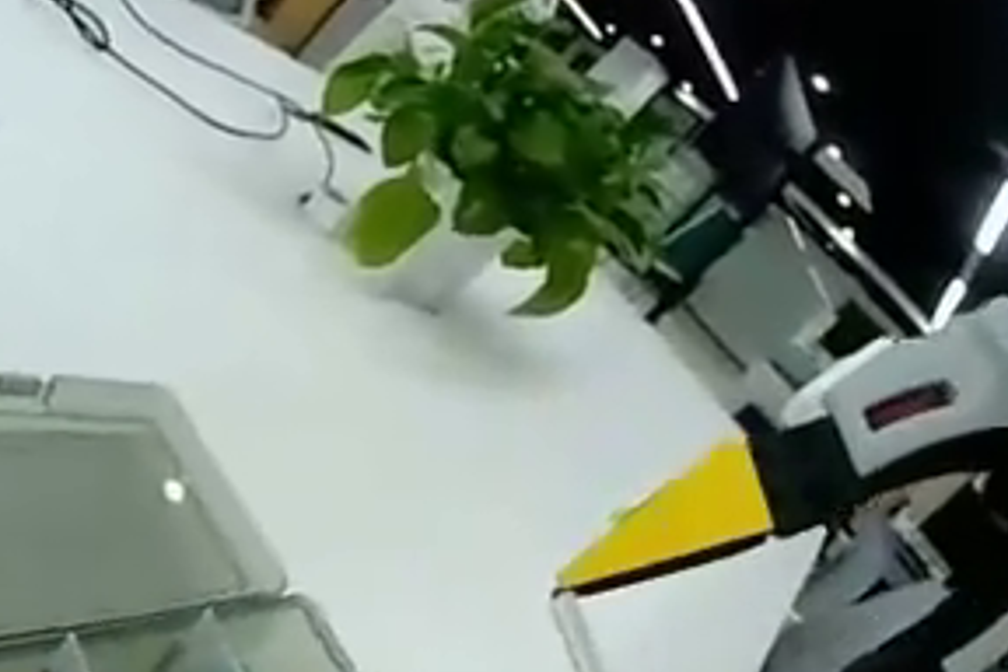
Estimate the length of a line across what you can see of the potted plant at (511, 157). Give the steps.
Physical size ≈ 26.6 cm
Edge pixels: (346, 240), (612, 107)
Size in pixels = √((612 - 346)² + (240 - 107)²) = 297 px
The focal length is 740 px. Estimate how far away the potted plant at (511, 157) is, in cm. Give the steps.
Depth = focal length · physical size / size in pixels = 740 · 26.6 / 297 = 66.3 cm
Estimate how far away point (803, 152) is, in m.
1.97
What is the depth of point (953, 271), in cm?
500.1
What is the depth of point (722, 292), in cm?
571.7
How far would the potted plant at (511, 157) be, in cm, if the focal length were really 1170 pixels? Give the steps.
Depth = focal length · physical size / size in pixels = 1170 · 26.6 / 297 = 104.8 cm
